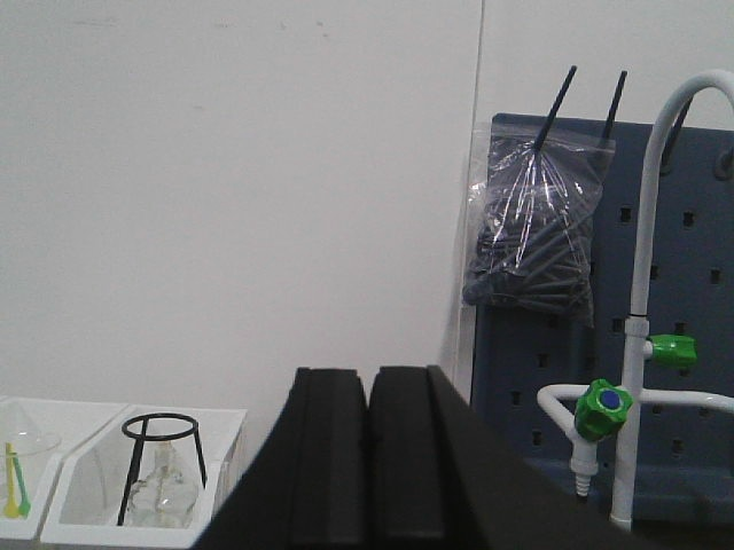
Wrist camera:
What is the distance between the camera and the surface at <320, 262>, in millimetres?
The depth is 819 mm.

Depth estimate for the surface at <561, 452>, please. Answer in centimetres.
Close to 80.7 cm.

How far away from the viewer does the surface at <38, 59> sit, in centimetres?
I'd say 79.6 cm.

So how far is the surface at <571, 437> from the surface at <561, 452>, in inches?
It's about 11.4 in.

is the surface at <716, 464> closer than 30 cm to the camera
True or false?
false

